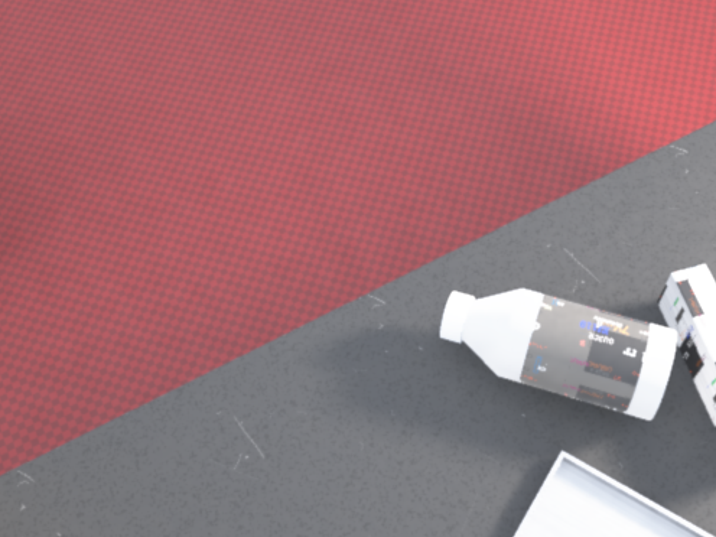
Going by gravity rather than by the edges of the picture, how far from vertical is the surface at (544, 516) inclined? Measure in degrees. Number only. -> 90
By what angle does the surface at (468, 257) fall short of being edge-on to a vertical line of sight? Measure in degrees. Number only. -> 90
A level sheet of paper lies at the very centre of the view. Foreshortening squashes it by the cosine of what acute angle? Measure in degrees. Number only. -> 29
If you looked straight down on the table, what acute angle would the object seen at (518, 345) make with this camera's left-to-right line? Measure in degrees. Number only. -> 20
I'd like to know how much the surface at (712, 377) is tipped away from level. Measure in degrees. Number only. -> 89
